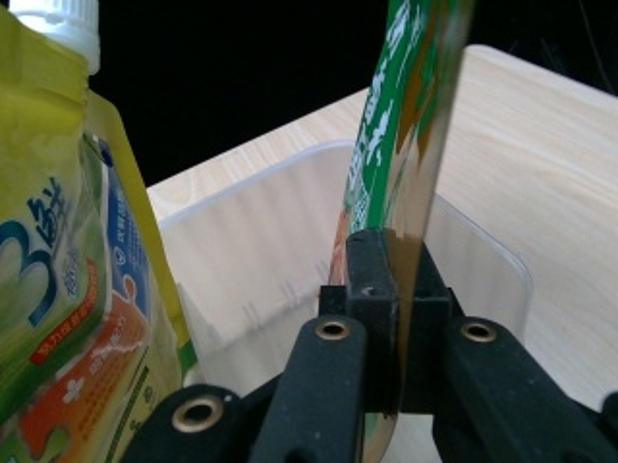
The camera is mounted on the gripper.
Behind pixel [250, 354], at a greater camera distance, sits pixel [476, 203], by 39 mm.
Out of the yellow spouted pouch at [16, 251] and pixel [103, 159], closest to the camera is the yellow spouted pouch at [16, 251].
The distance from the camera to pixel [203, 253] is 220 mm.
